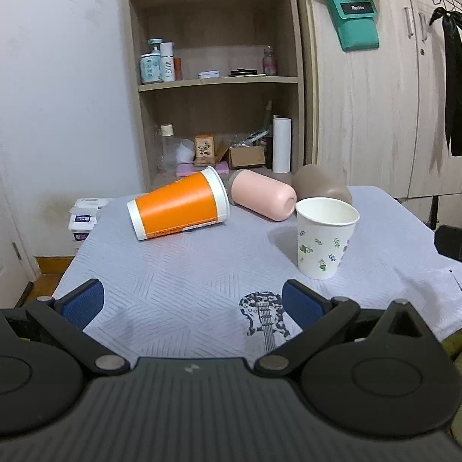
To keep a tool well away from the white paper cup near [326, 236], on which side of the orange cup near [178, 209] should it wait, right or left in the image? left
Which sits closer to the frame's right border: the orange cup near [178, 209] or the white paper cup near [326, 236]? the white paper cup
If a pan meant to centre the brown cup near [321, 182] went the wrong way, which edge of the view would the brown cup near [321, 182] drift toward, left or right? right
